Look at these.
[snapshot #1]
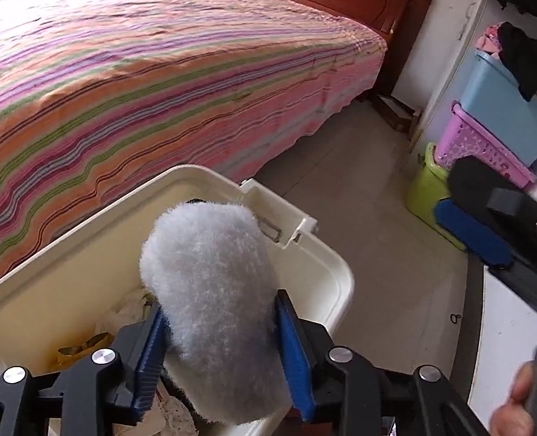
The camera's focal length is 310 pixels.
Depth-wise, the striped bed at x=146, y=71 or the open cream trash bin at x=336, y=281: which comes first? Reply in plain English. the open cream trash bin
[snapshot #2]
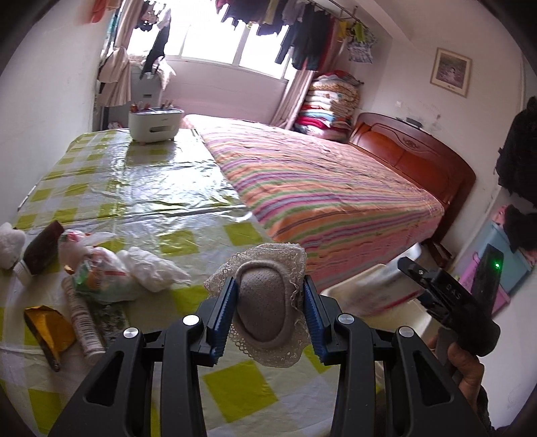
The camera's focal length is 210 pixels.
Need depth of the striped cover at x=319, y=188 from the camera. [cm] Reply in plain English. Close to 60 cm.
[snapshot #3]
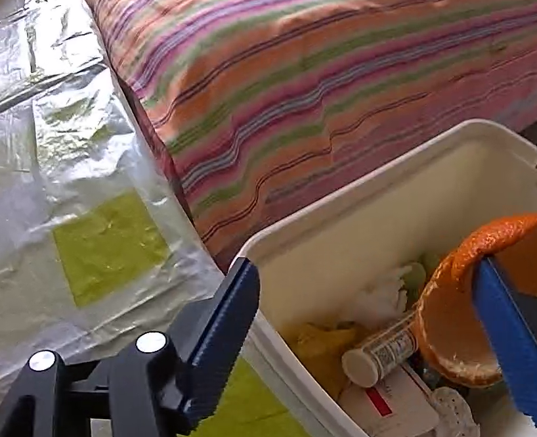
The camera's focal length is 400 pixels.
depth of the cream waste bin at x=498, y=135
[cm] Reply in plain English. It's roughly 24 cm from the lens.
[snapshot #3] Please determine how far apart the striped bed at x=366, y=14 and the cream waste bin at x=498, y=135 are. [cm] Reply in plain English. They're about 21 cm apart.
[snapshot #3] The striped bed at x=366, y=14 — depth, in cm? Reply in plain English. The depth is 37 cm.
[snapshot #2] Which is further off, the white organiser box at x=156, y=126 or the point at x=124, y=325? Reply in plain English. The white organiser box at x=156, y=126 lies farther out.
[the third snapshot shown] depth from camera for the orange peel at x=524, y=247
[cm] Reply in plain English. The depth is 10 cm.
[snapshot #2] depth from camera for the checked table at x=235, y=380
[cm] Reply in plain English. Roughly 16 cm from the viewpoint.
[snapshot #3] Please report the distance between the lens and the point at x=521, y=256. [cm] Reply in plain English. 11 cm, roughly.
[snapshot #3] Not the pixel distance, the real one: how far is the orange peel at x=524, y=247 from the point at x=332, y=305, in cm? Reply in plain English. Estimated: 17 cm.
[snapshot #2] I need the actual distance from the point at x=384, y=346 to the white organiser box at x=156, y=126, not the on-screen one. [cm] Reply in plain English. I'd say 78 cm.
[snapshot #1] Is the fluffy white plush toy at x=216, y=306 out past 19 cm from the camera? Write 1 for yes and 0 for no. 0
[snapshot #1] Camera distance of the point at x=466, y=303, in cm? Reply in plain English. It's roughly 90 cm from the lens.
